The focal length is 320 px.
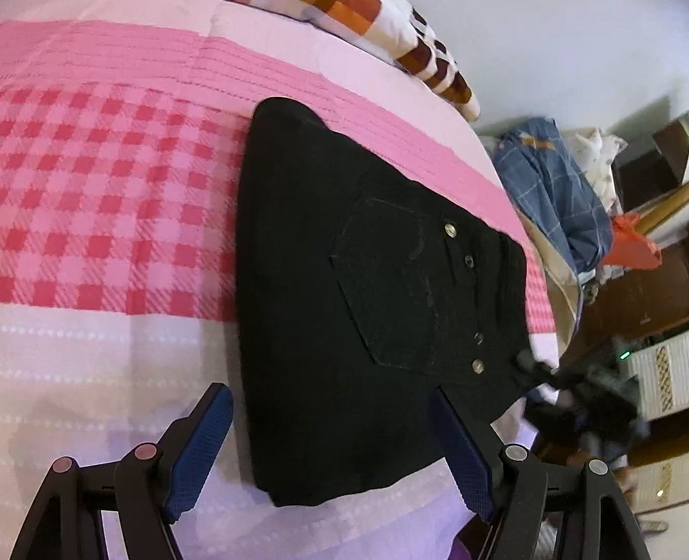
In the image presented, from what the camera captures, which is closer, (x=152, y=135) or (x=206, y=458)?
(x=206, y=458)

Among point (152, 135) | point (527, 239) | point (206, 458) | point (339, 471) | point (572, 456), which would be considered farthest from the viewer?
point (527, 239)

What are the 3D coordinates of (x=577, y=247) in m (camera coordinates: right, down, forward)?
(0.648, -0.101, 0.701)

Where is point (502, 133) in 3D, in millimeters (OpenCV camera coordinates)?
(529, -494, 880)

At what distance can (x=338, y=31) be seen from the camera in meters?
0.395

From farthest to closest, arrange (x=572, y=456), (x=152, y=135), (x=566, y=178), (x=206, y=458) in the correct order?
1. (x=566, y=178)
2. (x=572, y=456)
3. (x=152, y=135)
4. (x=206, y=458)

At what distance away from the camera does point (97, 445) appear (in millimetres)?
91

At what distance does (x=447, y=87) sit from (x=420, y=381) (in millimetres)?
626

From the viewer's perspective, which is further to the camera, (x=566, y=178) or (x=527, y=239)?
(x=566, y=178)

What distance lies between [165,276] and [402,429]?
5.96 inches

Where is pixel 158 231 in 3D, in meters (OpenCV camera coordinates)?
(-0.099, -0.028, 0.147)

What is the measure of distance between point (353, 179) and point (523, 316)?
19.6cm

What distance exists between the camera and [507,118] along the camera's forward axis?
81.4 centimetres

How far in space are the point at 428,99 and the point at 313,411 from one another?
58.5 centimetres

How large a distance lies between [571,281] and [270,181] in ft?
2.693

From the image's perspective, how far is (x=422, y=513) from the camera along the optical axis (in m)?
0.172

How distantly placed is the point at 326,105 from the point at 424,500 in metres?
0.365

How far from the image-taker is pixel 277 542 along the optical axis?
4.52 inches

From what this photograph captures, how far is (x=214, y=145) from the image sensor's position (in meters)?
0.191

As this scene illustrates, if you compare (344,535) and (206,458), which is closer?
(206,458)

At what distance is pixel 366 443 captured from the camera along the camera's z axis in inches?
5.75

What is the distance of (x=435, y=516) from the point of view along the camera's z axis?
0.583ft

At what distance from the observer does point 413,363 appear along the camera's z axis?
18.2cm
